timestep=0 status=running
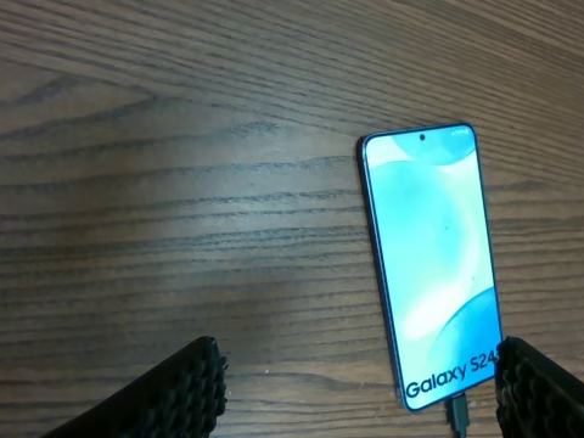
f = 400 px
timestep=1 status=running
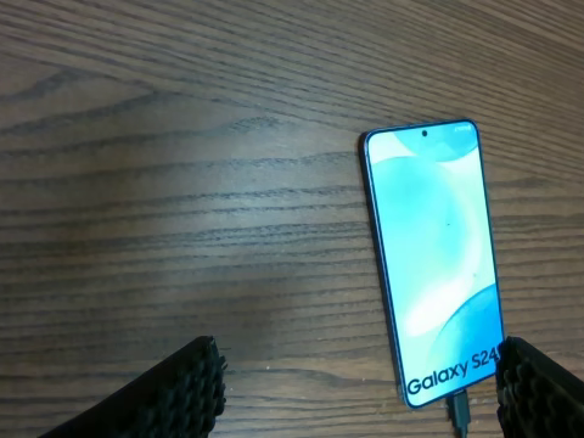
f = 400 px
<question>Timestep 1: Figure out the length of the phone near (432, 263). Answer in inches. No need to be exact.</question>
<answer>around 6 in</answer>
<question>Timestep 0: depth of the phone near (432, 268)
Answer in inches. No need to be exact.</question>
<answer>around 9 in</answer>
